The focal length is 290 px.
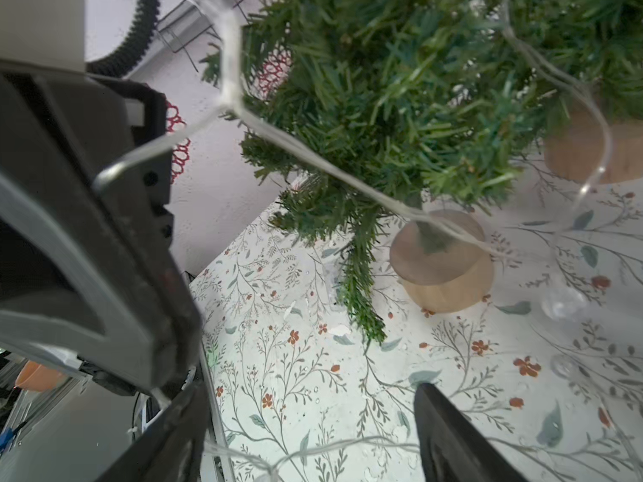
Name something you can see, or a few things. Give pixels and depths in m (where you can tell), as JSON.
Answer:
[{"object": "string light", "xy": [229, 64]}, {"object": "table", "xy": [304, 363], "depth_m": 0.355}]

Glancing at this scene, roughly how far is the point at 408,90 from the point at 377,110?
0.017m

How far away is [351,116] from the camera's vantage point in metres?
0.157

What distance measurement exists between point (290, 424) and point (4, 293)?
1.000 ft

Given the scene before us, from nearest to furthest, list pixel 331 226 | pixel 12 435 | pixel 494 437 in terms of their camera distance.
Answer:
pixel 331 226
pixel 494 437
pixel 12 435

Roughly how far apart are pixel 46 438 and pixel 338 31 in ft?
2.825

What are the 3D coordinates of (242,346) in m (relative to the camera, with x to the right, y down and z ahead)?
(-0.122, 0.150, 0.433)

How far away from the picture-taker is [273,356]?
38.9cm

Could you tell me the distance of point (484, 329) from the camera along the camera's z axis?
0.904ft

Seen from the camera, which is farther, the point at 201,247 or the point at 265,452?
the point at 201,247

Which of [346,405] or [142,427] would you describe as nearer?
[346,405]

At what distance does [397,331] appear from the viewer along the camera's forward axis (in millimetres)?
319

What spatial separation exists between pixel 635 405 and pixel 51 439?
88.1 centimetres

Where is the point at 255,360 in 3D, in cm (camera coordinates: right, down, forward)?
(-9.5, 15.8, 40.2)

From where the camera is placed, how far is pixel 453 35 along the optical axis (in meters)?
0.126

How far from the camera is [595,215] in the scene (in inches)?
11.35

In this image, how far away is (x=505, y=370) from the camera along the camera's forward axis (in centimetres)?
24.8

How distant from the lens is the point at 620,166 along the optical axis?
286 mm
